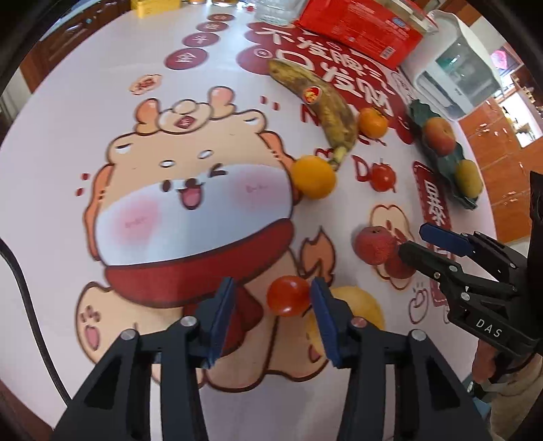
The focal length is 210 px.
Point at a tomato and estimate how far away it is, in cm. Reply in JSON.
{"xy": [288, 296], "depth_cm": 11.8}
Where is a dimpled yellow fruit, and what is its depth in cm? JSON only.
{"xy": [356, 302], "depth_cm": 11.4}
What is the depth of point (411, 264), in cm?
13.2
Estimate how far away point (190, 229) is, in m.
0.138
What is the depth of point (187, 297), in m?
0.127
